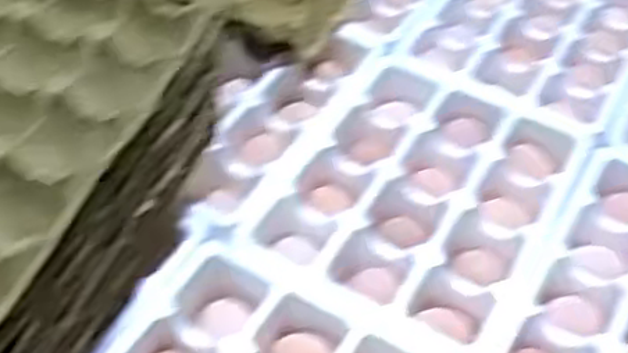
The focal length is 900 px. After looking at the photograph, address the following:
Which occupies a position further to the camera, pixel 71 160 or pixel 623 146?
pixel 623 146

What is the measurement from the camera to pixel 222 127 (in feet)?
2.280

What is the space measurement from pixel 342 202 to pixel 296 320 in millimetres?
136

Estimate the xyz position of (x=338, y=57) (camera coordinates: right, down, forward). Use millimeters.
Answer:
(21, -102, 774)

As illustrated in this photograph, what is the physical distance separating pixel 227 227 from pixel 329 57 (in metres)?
0.201

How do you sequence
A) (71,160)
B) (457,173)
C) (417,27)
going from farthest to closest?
(417,27) > (457,173) > (71,160)

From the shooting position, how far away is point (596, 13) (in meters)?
0.843

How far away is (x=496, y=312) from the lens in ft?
1.955

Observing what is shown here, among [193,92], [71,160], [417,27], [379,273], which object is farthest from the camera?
[417,27]

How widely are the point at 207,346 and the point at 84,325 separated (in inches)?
3.53

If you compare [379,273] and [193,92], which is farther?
[379,273]

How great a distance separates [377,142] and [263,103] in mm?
97

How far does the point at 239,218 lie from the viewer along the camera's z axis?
0.635m

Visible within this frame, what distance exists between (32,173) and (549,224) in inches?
14.35

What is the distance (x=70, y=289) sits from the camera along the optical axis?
486 mm

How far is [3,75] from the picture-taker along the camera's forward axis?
0.505 meters

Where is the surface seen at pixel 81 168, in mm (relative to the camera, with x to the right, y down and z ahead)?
(-120, -4, 467)

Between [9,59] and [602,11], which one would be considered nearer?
[9,59]

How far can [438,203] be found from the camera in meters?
0.662

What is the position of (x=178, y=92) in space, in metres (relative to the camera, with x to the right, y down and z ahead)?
(-0.081, -0.050, 0.541)

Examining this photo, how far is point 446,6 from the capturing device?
2.723ft

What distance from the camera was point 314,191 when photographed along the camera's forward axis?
2.286 feet

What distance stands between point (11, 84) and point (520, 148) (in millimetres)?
401
